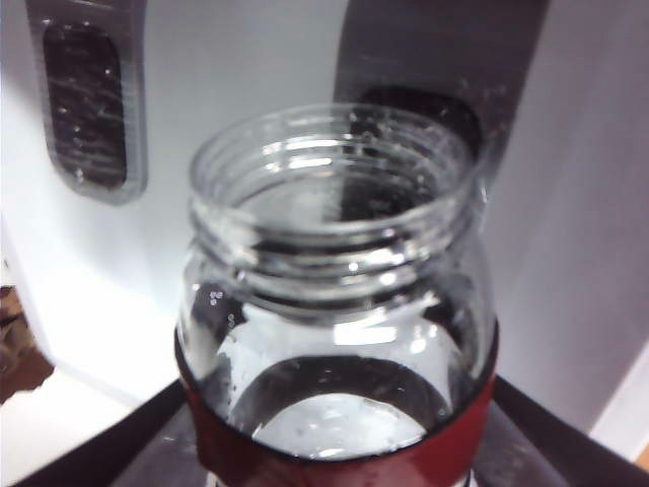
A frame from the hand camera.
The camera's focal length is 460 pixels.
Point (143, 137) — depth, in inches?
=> I'd estimate 6.0 in.
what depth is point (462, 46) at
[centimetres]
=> It's 10.2 cm away.
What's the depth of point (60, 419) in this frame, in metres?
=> That's 0.239 m.
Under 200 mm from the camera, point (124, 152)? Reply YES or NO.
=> YES
